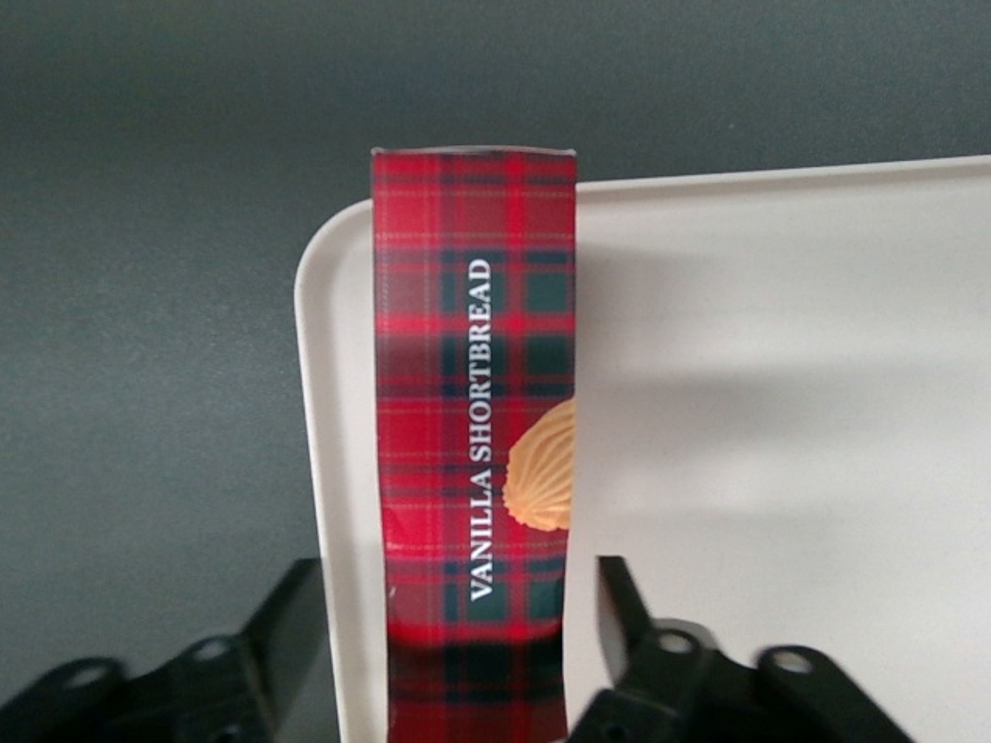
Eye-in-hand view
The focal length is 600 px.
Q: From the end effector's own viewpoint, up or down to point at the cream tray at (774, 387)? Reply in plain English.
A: Move the hand up.
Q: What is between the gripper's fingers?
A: It is a red tartan box of vanilla shortbread.
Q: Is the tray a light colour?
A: Yes, the tray is off-white.
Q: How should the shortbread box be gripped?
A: Grip it gently by its two long sides so the cardboard isn't crushed and the biscuits don't break.
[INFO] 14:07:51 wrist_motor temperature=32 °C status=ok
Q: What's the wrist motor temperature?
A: 32 °C
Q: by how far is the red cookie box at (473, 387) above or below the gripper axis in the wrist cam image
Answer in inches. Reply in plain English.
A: Target offset 2.2 inches up.
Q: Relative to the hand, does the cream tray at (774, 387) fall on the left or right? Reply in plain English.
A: Confirmed: right.
